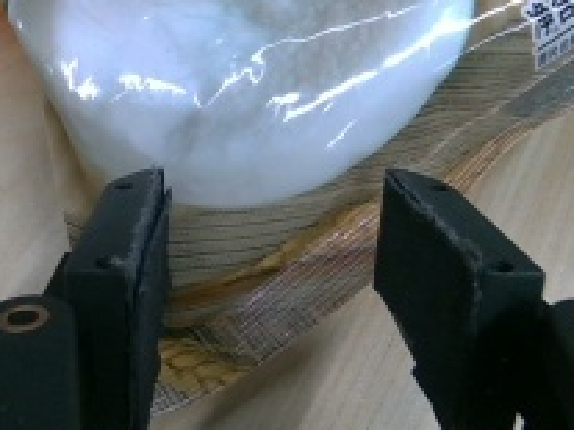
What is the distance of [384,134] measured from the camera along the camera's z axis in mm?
111

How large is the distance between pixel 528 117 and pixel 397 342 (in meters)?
0.05

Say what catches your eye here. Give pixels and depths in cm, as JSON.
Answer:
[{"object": "bun bag", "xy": [356, 209], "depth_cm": 11.4}]

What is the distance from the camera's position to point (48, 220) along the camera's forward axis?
0.12 metres

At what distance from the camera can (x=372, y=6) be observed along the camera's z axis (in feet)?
0.37

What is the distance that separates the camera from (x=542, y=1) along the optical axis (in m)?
0.12

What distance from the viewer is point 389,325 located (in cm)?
12.9

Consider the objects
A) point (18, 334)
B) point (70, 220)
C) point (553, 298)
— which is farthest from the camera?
point (553, 298)

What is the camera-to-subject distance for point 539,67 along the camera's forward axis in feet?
0.39

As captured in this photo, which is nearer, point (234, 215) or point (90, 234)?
point (90, 234)

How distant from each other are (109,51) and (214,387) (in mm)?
65

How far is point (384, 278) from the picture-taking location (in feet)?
0.32

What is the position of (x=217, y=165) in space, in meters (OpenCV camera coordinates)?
(-0.012, -0.009, 0.106)

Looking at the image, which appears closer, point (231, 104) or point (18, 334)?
point (18, 334)

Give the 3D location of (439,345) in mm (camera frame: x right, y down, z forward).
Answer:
(19, 17, 81)

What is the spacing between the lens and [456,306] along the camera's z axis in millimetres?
76

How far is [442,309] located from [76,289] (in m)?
0.05

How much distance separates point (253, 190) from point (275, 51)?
2.6 centimetres
